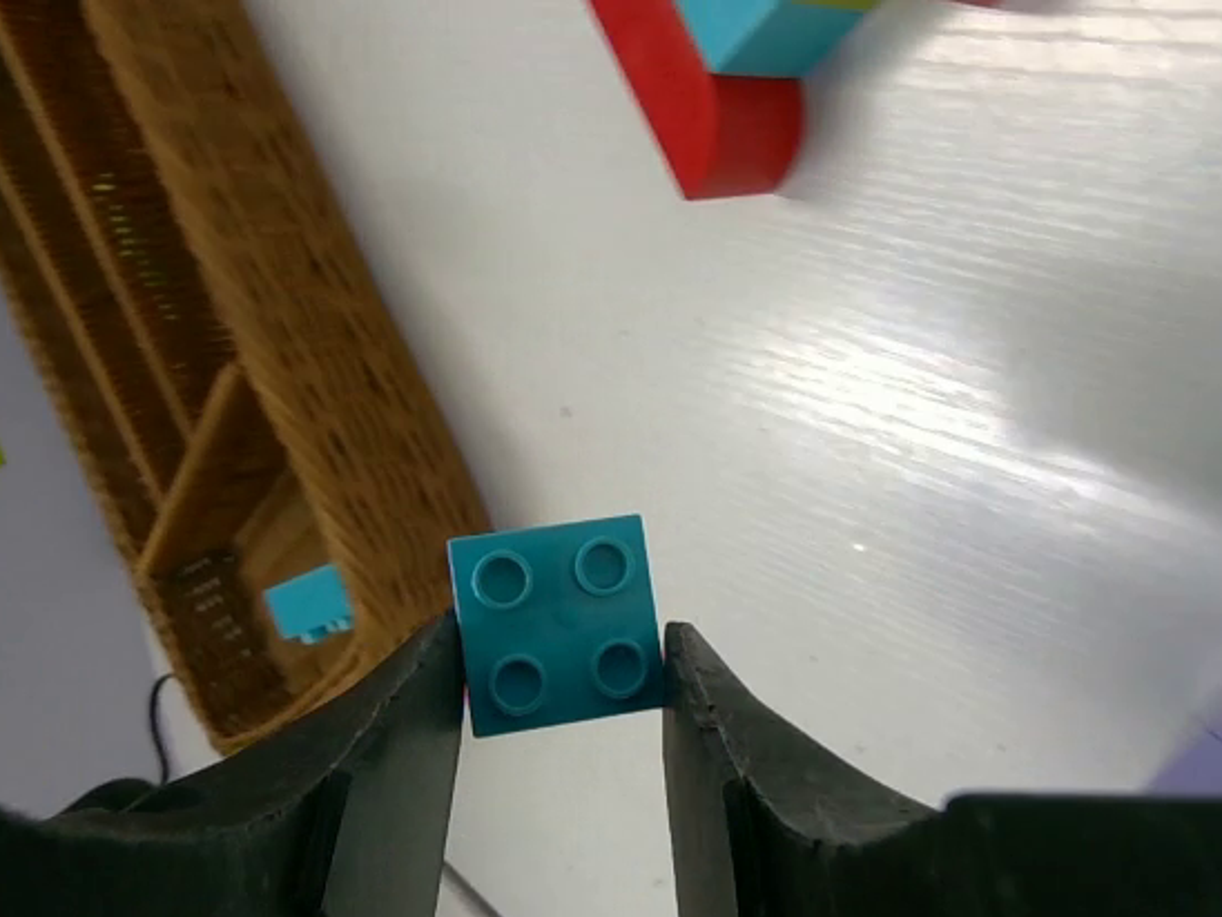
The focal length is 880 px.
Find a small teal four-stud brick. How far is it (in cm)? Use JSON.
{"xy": [558, 628], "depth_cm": 13.8}
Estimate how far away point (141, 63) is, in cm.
30.7
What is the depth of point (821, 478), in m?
0.218
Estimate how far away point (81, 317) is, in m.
0.450
